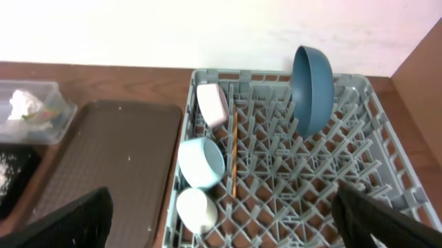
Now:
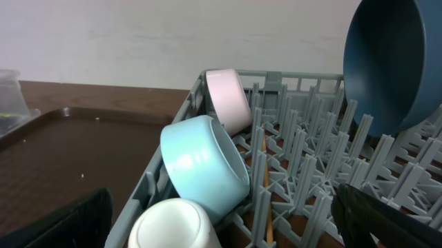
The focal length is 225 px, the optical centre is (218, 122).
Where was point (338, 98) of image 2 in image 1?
[289, 89]
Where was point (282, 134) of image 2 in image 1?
[249, 118]
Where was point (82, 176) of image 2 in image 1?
[129, 157]
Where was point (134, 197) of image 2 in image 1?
[173, 189]
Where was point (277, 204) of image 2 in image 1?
[239, 172]
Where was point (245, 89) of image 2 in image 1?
[225, 81]
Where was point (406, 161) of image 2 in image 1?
[320, 137]
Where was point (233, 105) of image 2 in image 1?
[215, 115]
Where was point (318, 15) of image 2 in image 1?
[283, 17]
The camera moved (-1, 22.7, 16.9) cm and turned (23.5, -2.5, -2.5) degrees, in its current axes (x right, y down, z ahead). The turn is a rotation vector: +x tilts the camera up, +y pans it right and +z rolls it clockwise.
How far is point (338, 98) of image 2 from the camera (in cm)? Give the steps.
Same point in image 1: (289, 89)
Lens distortion: small
Corrected for the turn = (289, 89) rotated by (-23.5, 2.5, 2.5) degrees = (302, 187)
Shift in y = 187 - 98 = 89 px
Pixels from centre = 187 - 122 = 65 px
Depth = (focal length * move down - pixels from centre * move ahead) / shift = (225 * 22.7 - 65 * 16.9) / 89 = (5107.5 - 1098.5) / 89 = 4009 / 89 = 45.0 cm
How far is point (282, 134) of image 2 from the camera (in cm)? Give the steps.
Same point in image 1: (249, 118)
Lens distortion: small
Corrected for the turn = (249, 118) rotated by (-23.5, 2.5, 2.5) degrees = (260, 217)
Shift in y = 217 - 134 = 83 px
Pixels from centre = 217 - 122 = 95 px
Depth = (focal length * move down - pixels from centre * move ahead) / shift = (225 * 22.7 - 95 * 16.9) / 83 = (5107.5 - 1605.5) / 83 = 3502 / 83 = 42.2 cm
